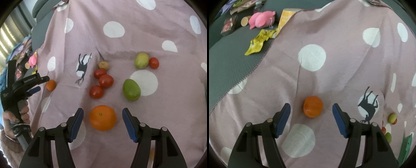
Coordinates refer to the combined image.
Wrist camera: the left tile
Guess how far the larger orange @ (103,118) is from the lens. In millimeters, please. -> 109 mm
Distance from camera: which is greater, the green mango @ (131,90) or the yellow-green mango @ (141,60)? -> The yellow-green mango
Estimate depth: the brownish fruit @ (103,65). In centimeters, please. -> 19.4 cm
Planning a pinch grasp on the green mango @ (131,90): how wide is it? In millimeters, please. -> 32 mm
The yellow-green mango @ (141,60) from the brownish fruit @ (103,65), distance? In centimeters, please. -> 9.3 cm
